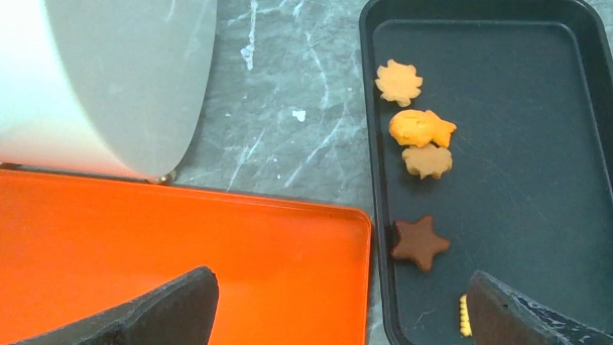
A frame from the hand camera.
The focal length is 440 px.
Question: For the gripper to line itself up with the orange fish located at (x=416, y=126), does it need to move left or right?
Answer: Right

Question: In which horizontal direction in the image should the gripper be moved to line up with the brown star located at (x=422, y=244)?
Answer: Right

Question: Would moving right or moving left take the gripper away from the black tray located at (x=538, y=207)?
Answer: Left

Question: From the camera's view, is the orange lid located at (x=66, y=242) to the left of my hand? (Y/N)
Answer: Y

